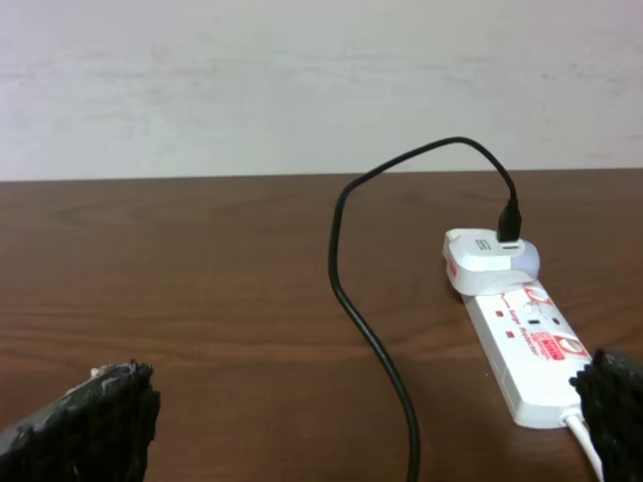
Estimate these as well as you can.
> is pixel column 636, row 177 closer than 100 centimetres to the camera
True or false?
True.
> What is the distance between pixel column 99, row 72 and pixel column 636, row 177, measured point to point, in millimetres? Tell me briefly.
distance from pixel column 99, row 72 to pixel column 636, row 177 is roughly 722 millimetres
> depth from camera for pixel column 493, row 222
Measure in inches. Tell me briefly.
Pixel column 493, row 222 appears at a camera distance of 18.9 inches.
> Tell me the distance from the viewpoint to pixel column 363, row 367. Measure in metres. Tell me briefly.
The camera is separated from pixel column 363, row 367 by 0.313 metres.
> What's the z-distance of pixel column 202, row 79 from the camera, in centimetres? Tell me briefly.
Pixel column 202, row 79 appears at a camera distance of 56.0 centimetres.
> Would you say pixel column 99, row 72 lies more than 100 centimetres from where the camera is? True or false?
False.
